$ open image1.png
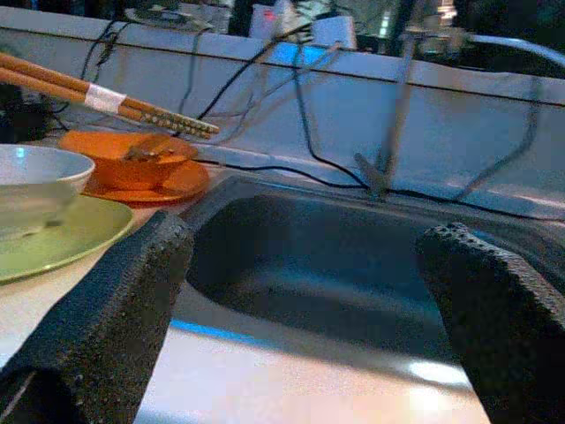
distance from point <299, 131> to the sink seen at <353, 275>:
26.8 centimeters.
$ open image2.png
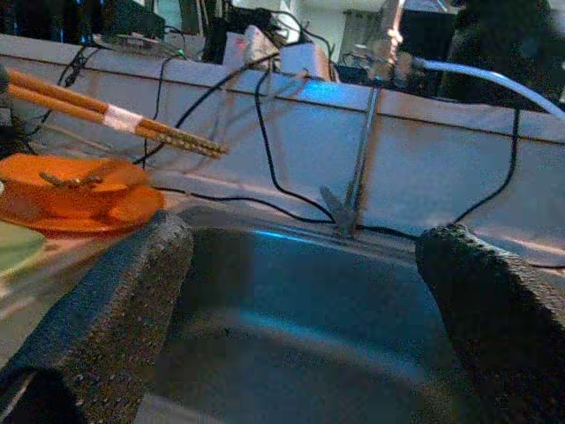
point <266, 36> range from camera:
58.9 centimeters.
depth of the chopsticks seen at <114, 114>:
27.4 centimeters.
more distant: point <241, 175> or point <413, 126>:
Point <241, 175>.
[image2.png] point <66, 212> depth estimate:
44.1 centimeters.
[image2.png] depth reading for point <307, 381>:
48.6 centimeters.
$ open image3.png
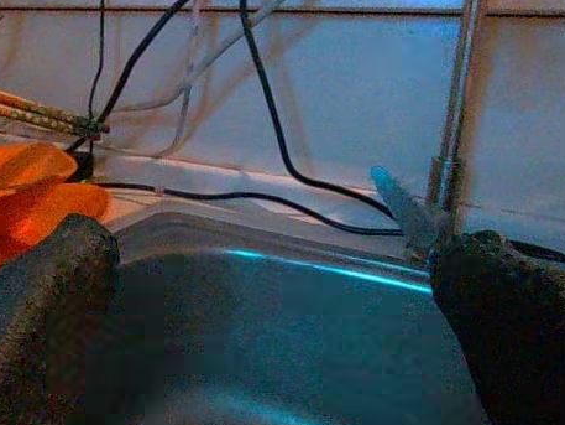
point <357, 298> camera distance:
39.2 centimeters.
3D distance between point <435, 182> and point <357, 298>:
10.8 centimeters.
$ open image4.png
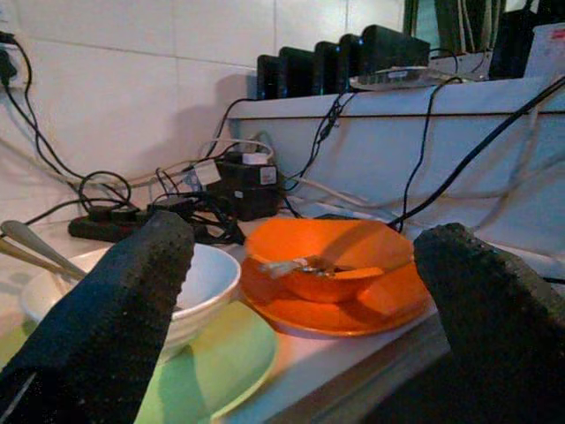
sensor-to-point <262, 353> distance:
27.4 centimeters.
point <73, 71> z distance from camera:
64.3 centimeters.
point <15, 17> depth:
58.0 centimeters.
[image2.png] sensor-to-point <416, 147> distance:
53.9 centimeters.
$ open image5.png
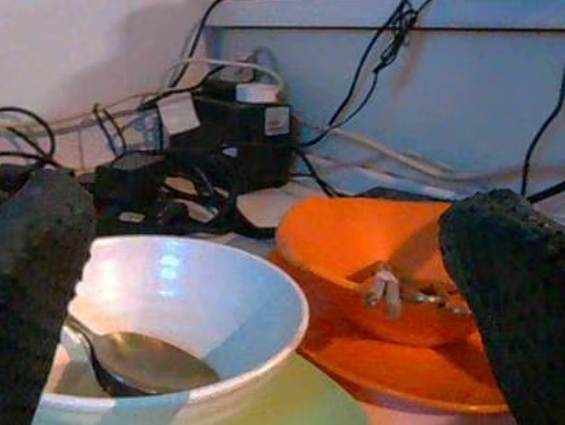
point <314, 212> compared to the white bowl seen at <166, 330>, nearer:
The white bowl seen at <166, 330>.
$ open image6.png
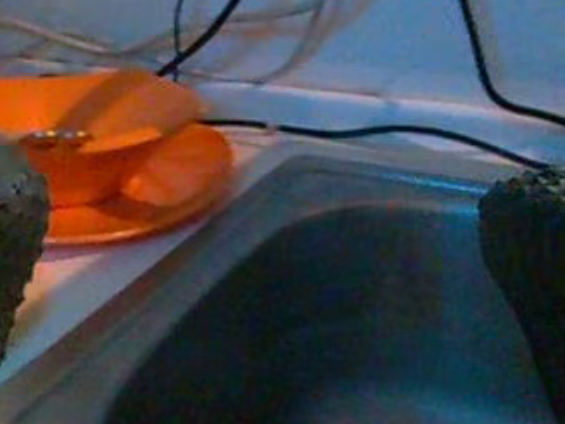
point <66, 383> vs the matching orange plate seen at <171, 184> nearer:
Point <66, 383>.
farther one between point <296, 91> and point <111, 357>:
Point <296, 91>.
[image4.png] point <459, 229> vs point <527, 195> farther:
Point <527, 195>.
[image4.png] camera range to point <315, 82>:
69.6 centimeters.
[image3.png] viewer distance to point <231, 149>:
50.5 centimeters.
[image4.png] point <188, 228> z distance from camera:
9.9 centimeters.
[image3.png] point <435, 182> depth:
39.6 centimeters.
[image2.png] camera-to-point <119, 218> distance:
47.1 centimeters.
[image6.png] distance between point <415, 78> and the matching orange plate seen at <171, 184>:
20.6 centimeters.
